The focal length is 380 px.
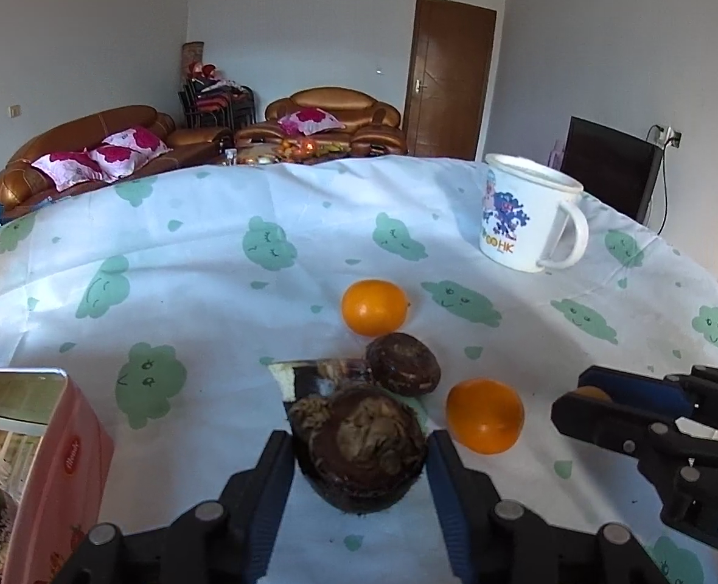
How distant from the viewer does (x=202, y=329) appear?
0.221 metres

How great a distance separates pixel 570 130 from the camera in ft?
5.303

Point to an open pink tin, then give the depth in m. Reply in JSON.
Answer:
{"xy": [66, 460], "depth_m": 0.100}

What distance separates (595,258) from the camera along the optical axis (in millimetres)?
351

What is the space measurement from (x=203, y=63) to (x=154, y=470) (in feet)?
15.530

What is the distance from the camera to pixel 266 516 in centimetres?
7.6

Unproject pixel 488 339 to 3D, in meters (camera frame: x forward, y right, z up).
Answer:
(0.235, 0.086, -0.030)

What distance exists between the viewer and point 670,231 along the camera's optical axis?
41.31 inches

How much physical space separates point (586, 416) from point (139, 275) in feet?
1.006

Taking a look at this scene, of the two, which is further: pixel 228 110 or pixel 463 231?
pixel 228 110

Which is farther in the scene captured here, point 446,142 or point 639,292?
point 446,142

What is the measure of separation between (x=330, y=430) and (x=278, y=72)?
4.406 m

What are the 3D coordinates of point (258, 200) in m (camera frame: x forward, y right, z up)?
(0.329, -0.092, 0.086)

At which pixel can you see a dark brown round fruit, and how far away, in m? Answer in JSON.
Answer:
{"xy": [364, 466], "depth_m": 0.098}

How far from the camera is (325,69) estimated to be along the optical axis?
358.1cm

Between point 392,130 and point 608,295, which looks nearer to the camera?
point 608,295

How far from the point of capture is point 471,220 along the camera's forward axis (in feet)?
1.286

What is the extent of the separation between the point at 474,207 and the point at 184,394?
0.350 m

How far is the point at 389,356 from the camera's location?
181mm

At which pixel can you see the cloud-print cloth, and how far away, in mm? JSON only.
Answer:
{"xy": [188, 295], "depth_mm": 250}
